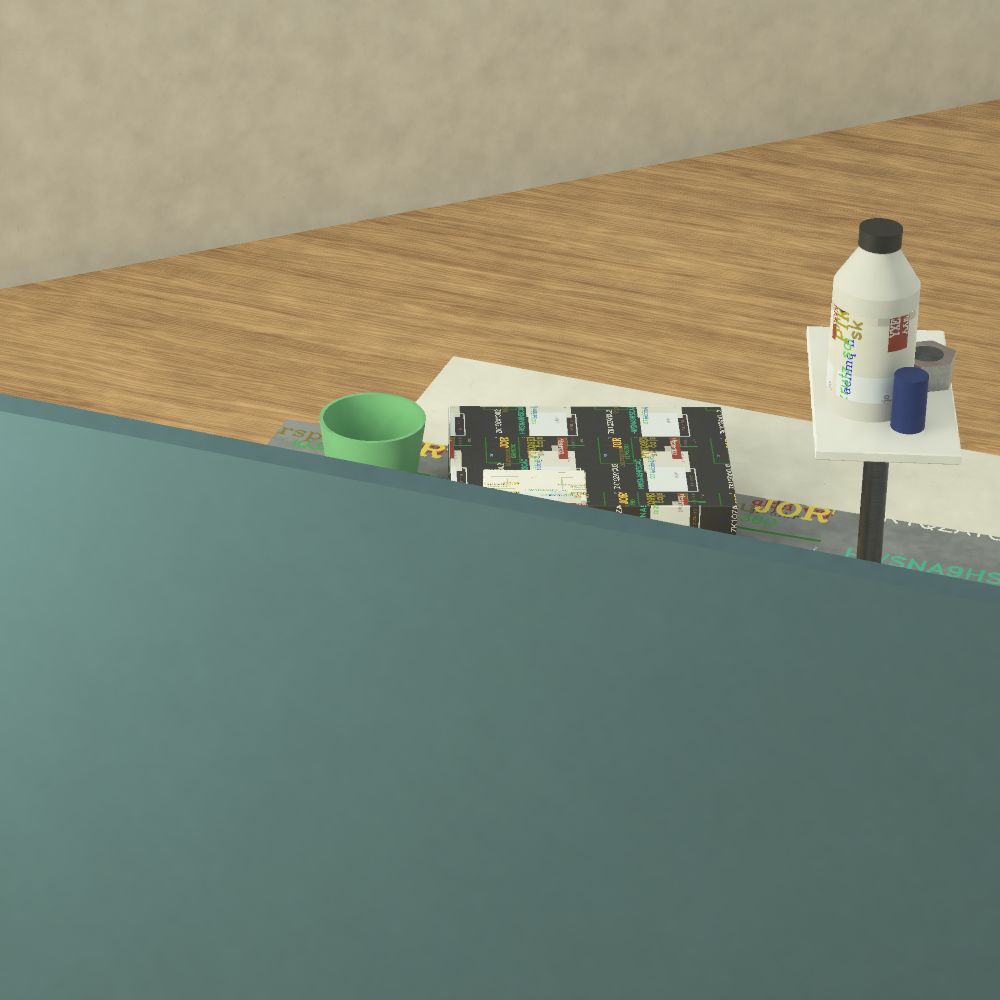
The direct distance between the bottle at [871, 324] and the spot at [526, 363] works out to 8 feet.
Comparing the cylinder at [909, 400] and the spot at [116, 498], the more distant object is the cylinder at [909, 400].
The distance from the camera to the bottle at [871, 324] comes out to 8 feet.
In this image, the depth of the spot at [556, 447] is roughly 10 feet.
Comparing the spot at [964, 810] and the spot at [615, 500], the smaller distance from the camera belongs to the spot at [964, 810].
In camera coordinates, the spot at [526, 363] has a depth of 17 feet.
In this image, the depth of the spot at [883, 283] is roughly 8 feet.
